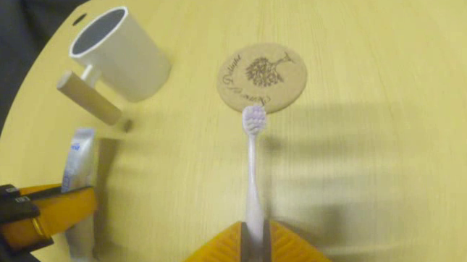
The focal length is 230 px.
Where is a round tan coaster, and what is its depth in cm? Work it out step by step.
Pixel: (261, 73)
Opposite edges: (217, 78), (305, 78)
Size in pixels = 305 - 217 = 88 px
Actual size ~ 9.5 cm
Distance = focal length * actual size / size in pixels = 230 * 9.5 / 88 = 24.8 cm
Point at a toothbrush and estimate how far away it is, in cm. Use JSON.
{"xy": [255, 113], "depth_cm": 16.3}
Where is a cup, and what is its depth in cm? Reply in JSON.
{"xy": [119, 56], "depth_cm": 19.2}
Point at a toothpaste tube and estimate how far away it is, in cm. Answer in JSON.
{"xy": [81, 158], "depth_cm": 18.0}
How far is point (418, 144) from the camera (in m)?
0.176
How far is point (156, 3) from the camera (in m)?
0.382
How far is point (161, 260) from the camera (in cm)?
17.7
